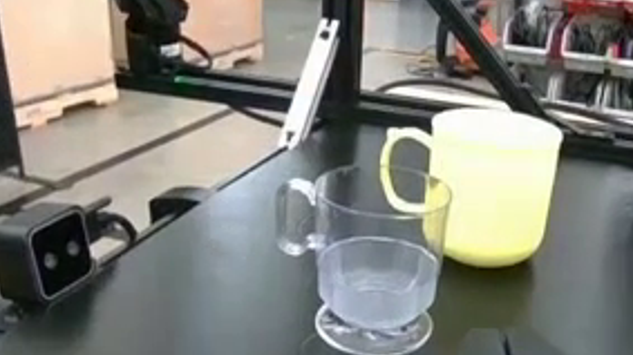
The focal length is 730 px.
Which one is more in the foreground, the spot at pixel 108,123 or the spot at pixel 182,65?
spot at pixel 182,65

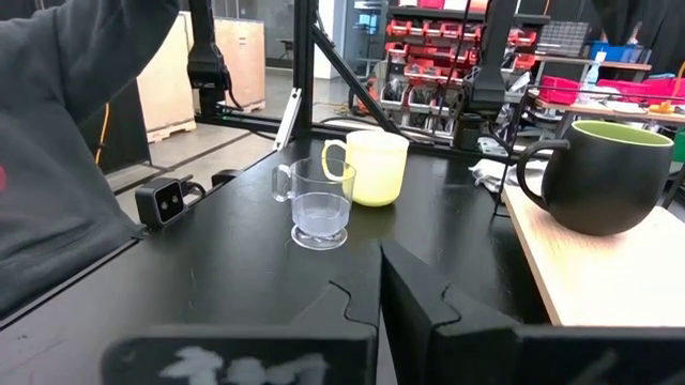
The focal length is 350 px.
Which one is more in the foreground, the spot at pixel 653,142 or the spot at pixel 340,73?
spot at pixel 653,142

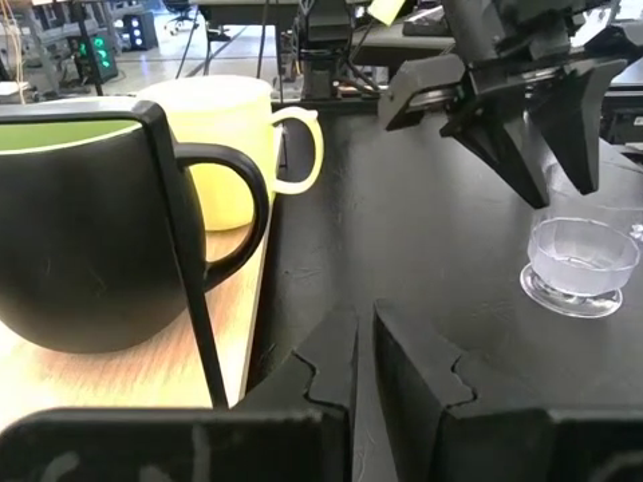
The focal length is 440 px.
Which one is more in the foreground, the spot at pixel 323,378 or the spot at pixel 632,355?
spot at pixel 323,378

